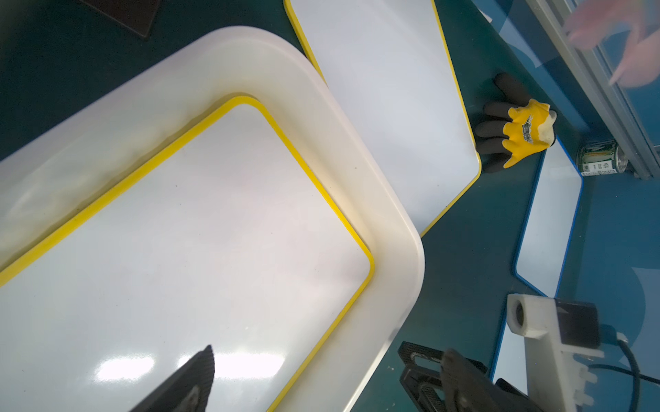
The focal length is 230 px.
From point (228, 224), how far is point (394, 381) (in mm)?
289

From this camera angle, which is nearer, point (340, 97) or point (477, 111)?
point (340, 97)

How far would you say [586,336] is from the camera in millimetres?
160

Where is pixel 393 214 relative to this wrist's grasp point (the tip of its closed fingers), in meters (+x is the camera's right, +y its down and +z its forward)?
(0.060, -0.053, 0.112)

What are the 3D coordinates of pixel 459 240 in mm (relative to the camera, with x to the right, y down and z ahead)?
(206, 33, 357)

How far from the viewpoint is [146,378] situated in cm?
18.6

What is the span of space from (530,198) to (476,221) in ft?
0.56

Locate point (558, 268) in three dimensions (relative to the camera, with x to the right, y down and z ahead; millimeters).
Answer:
(524, 105, 519)

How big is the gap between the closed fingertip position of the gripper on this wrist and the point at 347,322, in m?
0.17

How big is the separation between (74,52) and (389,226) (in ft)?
0.88

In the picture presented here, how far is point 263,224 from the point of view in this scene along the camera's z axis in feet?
0.72

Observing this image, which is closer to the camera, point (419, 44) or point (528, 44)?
point (419, 44)

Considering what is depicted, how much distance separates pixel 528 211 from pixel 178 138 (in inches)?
22.46

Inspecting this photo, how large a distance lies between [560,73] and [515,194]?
21.9 centimetres

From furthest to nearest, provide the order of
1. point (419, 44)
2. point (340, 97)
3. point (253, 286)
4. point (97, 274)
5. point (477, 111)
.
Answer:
1. point (477, 111)
2. point (419, 44)
3. point (340, 97)
4. point (253, 286)
5. point (97, 274)

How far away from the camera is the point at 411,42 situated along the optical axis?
0.949ft

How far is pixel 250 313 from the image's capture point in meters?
0.22

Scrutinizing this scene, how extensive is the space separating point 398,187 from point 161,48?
26.4 cm

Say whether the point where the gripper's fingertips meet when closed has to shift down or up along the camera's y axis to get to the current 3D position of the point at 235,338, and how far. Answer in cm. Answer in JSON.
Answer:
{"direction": "down", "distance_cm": 5.4}

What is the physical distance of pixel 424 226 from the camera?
1.045ft

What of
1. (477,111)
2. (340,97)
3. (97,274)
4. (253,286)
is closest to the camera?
(97,274)

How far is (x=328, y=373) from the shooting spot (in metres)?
0.22

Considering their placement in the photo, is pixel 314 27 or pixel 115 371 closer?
pixel 115 371

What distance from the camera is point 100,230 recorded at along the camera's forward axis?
16.6 cm

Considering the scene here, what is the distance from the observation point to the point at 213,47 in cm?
14.1

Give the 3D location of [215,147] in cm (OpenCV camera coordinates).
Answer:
(-9.6, -5.7, 19.9)

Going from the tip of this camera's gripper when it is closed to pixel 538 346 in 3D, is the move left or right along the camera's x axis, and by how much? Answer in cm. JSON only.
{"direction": "right", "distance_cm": 15.6}
